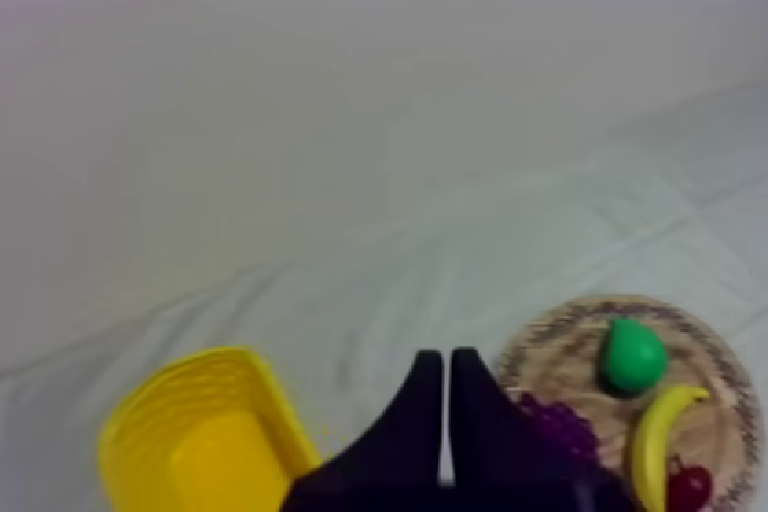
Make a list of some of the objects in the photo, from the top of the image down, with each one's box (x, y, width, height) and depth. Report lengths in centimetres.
round patterned plate: [497, 296, 267, 215], 57.2 cm
green fruit: [600, 318, 68, 76], 51.4 cm
yellow plastic basket: [99, 347, 221, 165], 52.7 cm
yellow banana: [631, 386, 78, 126], 46.5 cm
purple grape bunch: [518, 393, 81, 71], 47.9 cm

